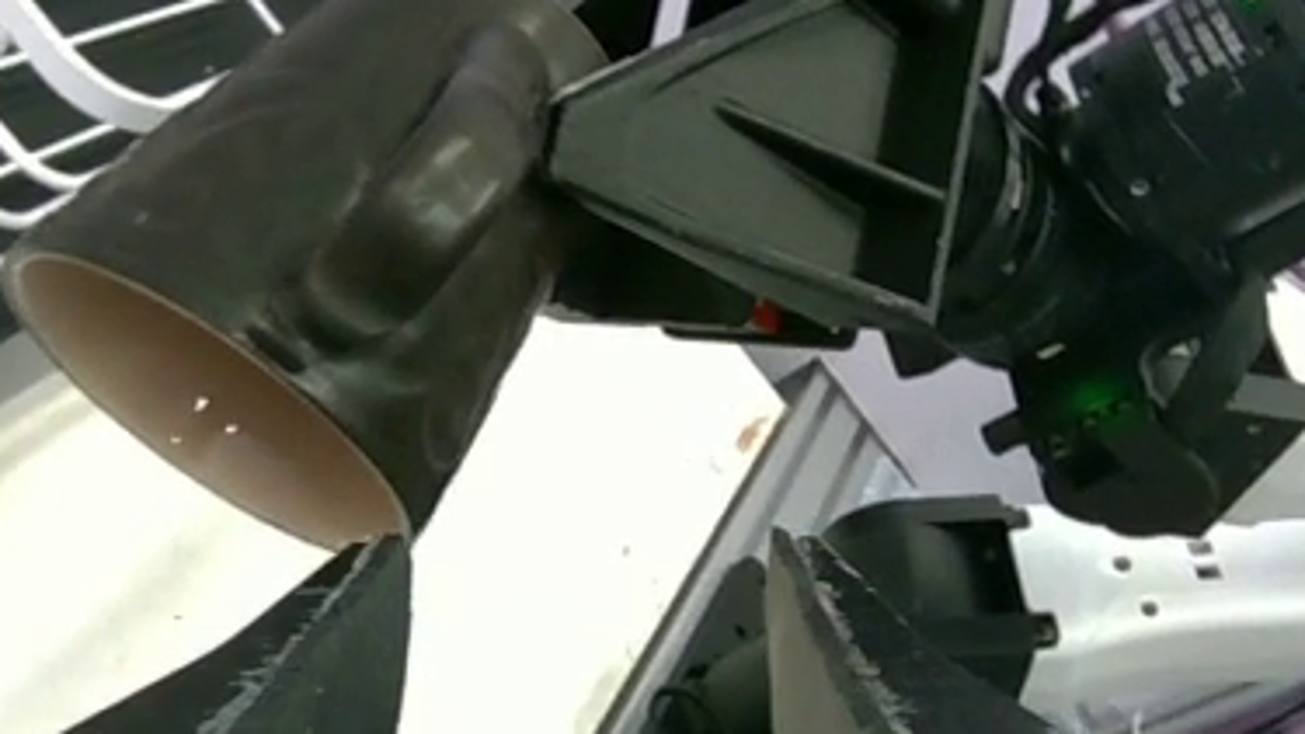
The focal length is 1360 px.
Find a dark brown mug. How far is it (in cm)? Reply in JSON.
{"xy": [301, 283], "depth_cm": 17.1}
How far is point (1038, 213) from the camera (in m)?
0.318
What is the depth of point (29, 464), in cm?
40.0
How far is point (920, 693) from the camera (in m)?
0.093
